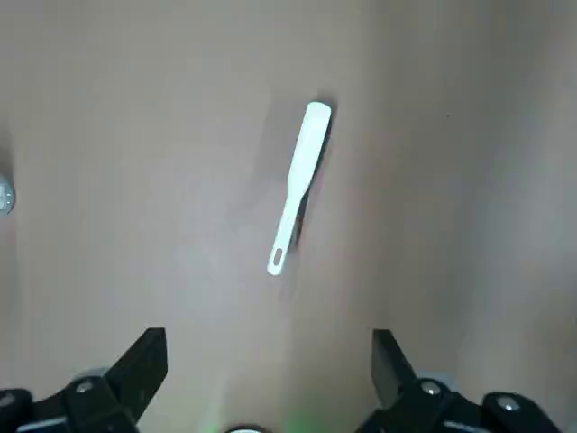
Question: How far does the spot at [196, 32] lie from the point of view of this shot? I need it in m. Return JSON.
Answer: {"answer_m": 0.568}

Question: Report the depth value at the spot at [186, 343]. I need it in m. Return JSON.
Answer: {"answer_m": 0.659}

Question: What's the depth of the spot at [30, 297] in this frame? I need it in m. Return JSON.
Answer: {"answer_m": 0.654}

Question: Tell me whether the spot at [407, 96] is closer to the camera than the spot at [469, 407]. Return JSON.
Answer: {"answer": false}

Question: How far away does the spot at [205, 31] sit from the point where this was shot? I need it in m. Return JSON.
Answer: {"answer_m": 0.568}

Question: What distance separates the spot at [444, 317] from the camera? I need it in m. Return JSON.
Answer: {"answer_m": 0.635}

